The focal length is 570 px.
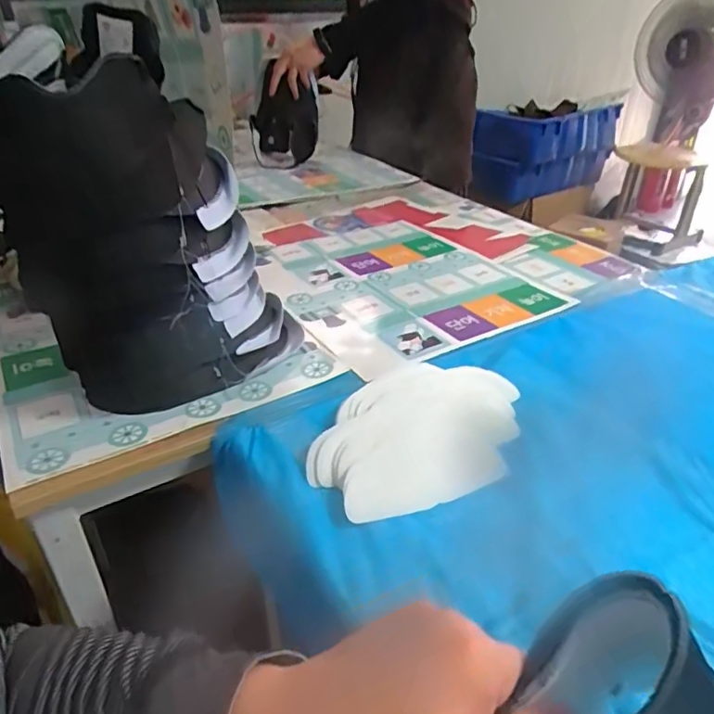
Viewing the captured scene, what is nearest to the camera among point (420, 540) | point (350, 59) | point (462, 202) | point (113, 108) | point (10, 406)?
point (113, 108)

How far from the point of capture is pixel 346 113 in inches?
75.42

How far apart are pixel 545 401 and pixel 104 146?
0.542 meters

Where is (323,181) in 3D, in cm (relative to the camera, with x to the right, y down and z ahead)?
(-8.9, -46.0, 149.8)

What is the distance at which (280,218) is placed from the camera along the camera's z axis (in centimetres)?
126.0

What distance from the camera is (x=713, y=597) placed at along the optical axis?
46.7cm

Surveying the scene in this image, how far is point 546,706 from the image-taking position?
24.6 centimetres

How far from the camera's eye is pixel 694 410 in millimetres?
677

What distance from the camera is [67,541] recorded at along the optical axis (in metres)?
0.606

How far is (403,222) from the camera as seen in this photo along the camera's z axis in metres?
1.252

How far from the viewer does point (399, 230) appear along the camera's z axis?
1210mm

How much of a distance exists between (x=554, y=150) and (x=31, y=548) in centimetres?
255.9

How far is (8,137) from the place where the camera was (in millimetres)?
431

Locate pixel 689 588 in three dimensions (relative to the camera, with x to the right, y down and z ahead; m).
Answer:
(0.274, 0.191, 0.472)

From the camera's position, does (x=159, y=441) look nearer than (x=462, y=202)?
Yes

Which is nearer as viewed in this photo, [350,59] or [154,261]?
[154,261]

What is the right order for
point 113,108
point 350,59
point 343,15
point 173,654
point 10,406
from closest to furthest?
point 173,654 < point 113,108 < point 10,406 < point 343,15 < point 350,59

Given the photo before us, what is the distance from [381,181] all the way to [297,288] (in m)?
0.650

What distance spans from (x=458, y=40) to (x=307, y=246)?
1056 mm

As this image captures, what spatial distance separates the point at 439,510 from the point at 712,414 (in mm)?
370

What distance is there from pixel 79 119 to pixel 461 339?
0.554 m

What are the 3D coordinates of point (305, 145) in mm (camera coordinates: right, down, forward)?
(-161, -664, 1794)
